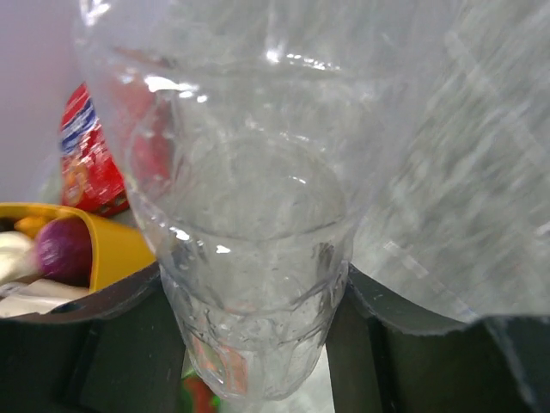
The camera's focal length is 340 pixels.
Tell me which of the surface at (509, 59) and the surface at (47, 114) sits nearer to the lens. -> surface at (509, 59)
In this image, is the surface at (516, 53) over 0.1 m away from the camera? -> Yep.
How far away from the viewer does the surface at (485, 357) sit (meters)? A rough figure will do. Just the number. -> 0.04
